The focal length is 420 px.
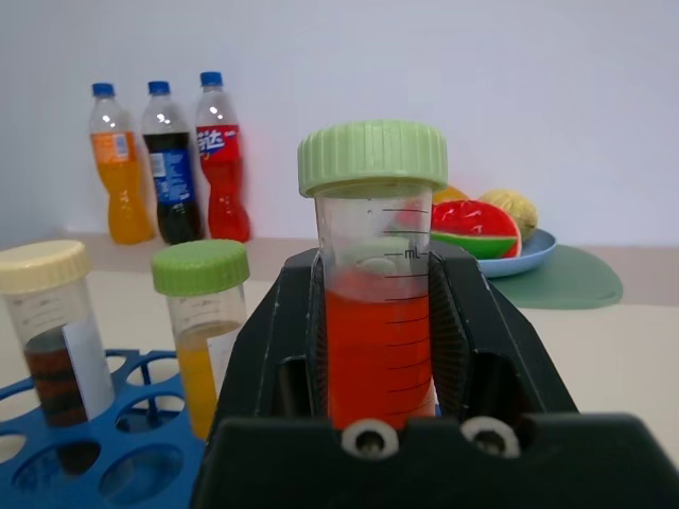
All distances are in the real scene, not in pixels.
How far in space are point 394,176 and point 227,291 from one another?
0.277ft

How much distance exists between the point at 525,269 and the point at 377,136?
40.5 centimetres

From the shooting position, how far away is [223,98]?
60.9 cm

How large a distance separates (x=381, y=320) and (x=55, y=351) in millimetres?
144

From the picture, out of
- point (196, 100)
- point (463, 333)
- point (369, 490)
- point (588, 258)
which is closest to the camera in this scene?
point (369, 490)

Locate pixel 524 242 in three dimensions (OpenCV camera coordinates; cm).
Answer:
(22.2, -1.1, 48.7)

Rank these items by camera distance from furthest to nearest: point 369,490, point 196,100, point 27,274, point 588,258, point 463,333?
point 196,100 → point 588,258 → point 27,274 → point 463,333 → point 369,490

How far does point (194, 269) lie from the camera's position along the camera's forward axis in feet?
0.46

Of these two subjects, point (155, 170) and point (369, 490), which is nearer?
point (369, 490)

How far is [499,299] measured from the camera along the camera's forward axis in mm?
75

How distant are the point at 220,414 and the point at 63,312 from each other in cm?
13.0

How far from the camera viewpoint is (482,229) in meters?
0.46

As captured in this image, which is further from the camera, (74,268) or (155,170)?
(155,170)

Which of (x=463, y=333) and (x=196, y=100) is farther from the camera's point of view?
(x=196, y=100)

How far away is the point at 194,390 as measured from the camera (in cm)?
15.8

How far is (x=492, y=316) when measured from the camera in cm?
7.1

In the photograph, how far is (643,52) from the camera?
0.48 m

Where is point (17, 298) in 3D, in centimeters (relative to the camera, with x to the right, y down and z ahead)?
(-11.7, 1.7, 15.5)

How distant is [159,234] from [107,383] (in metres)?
0.60

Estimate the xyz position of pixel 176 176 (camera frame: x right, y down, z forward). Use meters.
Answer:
(-0.239, -0.116, 0.641)

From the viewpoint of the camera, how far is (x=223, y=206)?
2.116 feet

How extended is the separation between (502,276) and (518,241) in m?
0.04

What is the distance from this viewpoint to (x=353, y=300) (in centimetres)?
9.4
